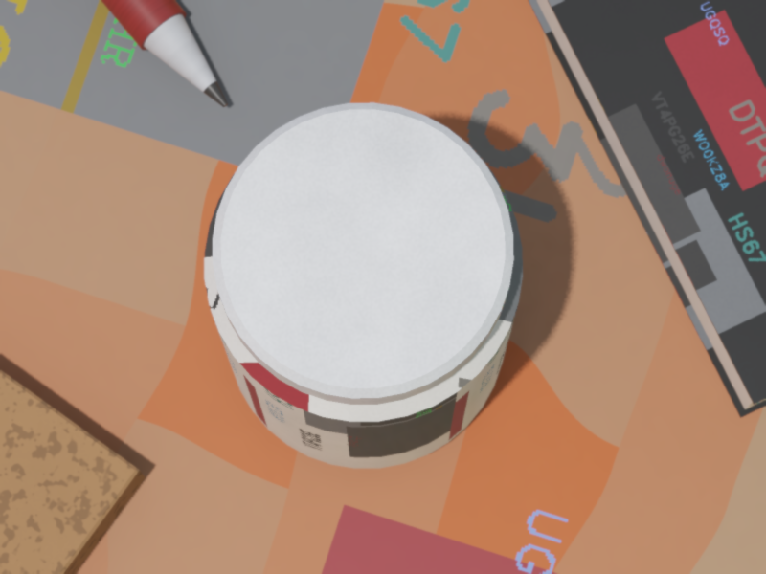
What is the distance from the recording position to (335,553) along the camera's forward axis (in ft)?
2.50

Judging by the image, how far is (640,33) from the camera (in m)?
0.76

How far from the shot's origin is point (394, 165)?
2.146 feet

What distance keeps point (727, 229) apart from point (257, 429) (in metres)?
0.14

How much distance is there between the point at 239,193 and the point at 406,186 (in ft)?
0.13

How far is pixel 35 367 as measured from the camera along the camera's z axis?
2.531 feet

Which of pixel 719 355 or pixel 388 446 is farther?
pixel 719 355

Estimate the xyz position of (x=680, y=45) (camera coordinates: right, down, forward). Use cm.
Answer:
(7.9, -6.5, 75.8)

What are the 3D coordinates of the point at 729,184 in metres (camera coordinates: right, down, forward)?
(0.092, -0.027, 0.751)

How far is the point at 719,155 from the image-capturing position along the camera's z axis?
2.469 ft

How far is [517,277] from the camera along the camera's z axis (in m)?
0.67

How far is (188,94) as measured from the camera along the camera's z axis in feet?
2.58

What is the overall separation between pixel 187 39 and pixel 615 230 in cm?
12.8

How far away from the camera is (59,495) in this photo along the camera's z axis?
744mm

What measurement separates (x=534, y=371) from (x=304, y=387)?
13.6 cm

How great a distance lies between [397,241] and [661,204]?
0.401 ft

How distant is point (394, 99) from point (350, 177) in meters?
0.13

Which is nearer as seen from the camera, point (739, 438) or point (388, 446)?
point (388, 446)

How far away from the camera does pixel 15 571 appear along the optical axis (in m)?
0.74

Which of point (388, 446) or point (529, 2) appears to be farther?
point (529, 2)

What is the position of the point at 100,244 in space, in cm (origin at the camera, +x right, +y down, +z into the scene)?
(-7.8, -1.2, 77.7)
